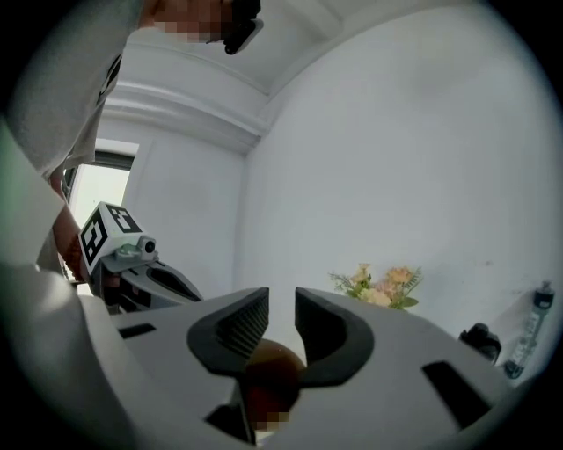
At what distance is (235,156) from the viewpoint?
1340 millimetres

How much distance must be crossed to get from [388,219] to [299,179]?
46.2 cm

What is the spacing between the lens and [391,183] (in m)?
0.344

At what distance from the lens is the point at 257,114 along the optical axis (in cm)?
130.7

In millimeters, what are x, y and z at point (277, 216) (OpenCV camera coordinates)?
(-22, -43, 792)

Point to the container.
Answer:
(268, 373)

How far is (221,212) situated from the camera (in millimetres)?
1238

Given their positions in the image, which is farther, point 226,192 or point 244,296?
point 226,192

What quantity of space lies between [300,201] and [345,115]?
1.555 ft

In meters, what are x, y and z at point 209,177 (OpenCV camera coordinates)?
(-0.703, -0.452, 1.178)

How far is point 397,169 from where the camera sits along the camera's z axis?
0.330 meters

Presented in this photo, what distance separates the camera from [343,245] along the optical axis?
1.515 ft

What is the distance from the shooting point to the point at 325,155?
1.827 feet

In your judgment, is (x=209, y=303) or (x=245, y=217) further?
(x=245, y=217)

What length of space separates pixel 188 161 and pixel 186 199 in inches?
15.14

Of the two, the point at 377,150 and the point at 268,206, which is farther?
the point at 268,206

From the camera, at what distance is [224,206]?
126.1 cm

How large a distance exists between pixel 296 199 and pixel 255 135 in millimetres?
901
